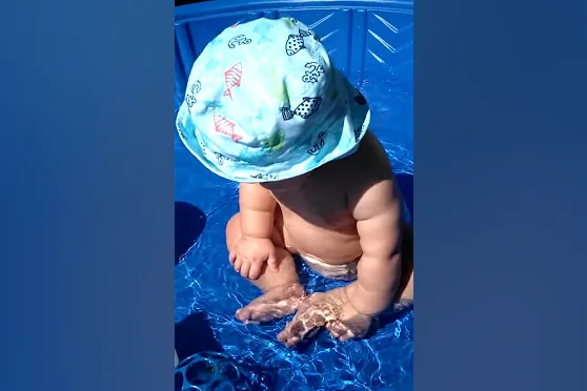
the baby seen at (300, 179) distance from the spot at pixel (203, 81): 23 cm
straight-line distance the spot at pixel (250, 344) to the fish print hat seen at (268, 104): 50 cm
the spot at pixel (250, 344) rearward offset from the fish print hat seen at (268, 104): 37 cm
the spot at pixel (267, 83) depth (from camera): 147 cm
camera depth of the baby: 166 cm
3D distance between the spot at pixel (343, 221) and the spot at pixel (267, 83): 32 cm
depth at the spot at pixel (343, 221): 171 cm
